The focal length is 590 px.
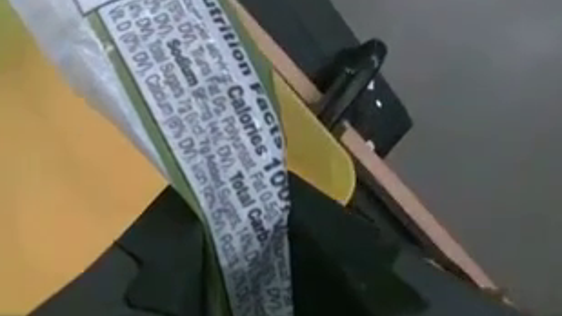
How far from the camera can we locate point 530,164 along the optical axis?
1.425 meters

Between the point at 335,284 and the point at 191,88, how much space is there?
0.119 feet

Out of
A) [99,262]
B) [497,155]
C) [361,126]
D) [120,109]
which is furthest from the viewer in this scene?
[497,155]

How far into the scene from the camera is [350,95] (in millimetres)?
323

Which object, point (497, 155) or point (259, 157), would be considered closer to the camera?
point (259, 157)

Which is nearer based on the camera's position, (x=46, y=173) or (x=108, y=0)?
(x=108, y=0)

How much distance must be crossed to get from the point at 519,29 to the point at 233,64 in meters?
1.480

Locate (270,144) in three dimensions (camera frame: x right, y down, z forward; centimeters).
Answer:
(-0.2, -0.2, 9.3)

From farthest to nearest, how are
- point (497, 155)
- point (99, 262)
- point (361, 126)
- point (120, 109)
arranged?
point (497, 155), point (361, 126), point (120, 109), point (99, 262)

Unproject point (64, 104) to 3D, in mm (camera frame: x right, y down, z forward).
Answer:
(-123, -30, 318)

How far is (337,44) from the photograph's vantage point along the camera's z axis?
35.4 cm

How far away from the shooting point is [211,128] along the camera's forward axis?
9.0 cm

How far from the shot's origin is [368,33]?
132.8 centimetres

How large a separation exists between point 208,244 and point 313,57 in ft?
0.860

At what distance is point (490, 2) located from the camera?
4.665ft

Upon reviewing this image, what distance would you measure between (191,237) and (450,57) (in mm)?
1380

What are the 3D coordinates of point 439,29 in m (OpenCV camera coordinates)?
(0.347, -0.291, 1.380)

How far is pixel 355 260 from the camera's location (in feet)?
0.240

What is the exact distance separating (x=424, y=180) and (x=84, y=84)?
4.269 ft

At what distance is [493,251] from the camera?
1386 millimetres

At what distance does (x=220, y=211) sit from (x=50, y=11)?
0.137 feet

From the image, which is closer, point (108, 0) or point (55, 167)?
point (108, 0)

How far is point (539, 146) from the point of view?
56.53 inches
